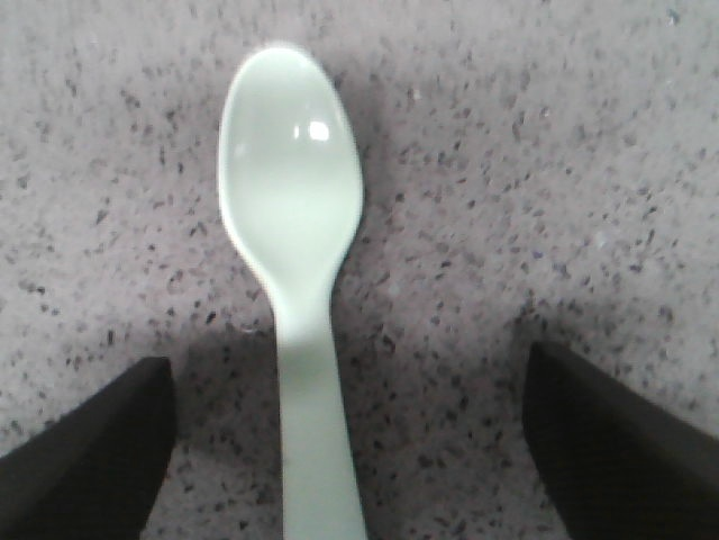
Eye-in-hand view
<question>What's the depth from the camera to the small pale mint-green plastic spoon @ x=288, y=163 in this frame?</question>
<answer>Roughly 130 mm.</answer>
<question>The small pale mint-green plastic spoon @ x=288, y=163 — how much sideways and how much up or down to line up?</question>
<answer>Left: 14 mm, up: 42 mm.</answer>
